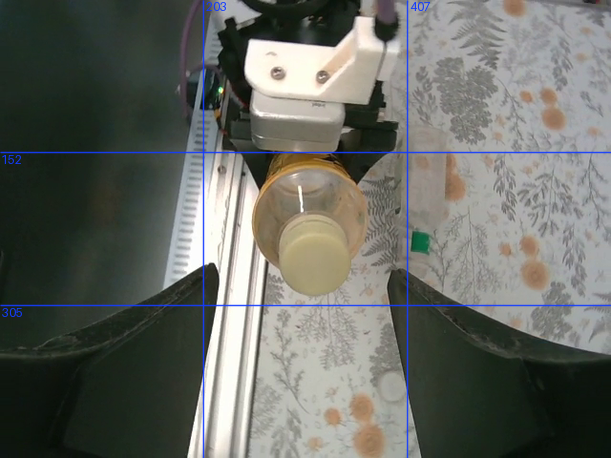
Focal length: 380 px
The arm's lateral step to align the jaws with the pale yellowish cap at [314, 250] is 0.5cm to the right.
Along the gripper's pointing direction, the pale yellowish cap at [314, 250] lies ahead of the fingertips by 1.4cm.
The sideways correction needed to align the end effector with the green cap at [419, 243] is 14.3cm to the right.
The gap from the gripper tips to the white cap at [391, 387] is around 39.8cm.
